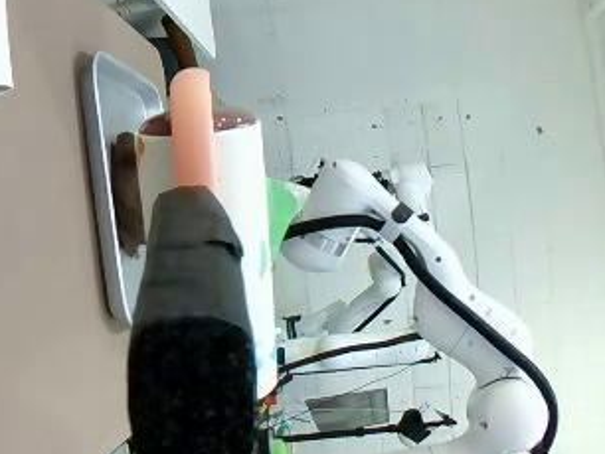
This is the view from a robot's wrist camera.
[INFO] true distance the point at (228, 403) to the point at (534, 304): 426.7 cm
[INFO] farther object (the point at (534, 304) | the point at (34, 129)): the point at (534, 304)
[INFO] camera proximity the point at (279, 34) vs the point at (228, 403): the point at (228, 403)
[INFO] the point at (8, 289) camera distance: 59.8 cm
